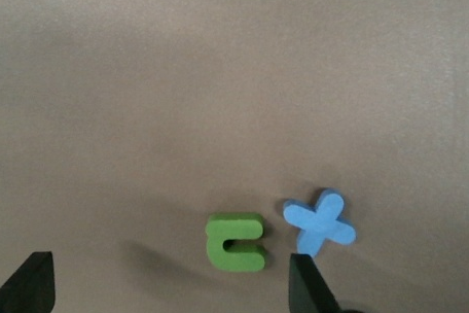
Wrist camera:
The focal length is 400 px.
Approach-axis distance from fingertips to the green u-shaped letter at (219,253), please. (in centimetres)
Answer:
0.5 cm
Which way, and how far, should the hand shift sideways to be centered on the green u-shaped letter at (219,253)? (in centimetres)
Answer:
Right: 2.0 cm
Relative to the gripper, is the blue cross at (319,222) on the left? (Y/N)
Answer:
N
